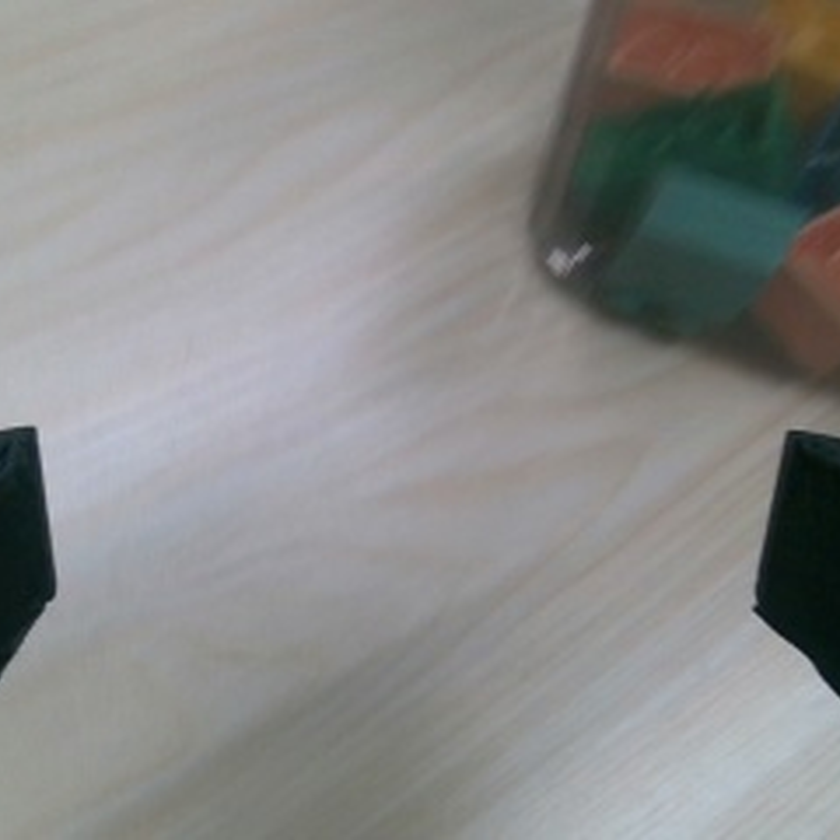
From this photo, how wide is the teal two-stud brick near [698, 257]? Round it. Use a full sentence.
A grasp on the teal two-stud brick near [698, 257] requires a jaw opening of about 3 centimeters.
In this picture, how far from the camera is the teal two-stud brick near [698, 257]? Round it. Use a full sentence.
In camera coordinates, the teal two-stud brick near [698, 257] has a depth of 18 centimeters.
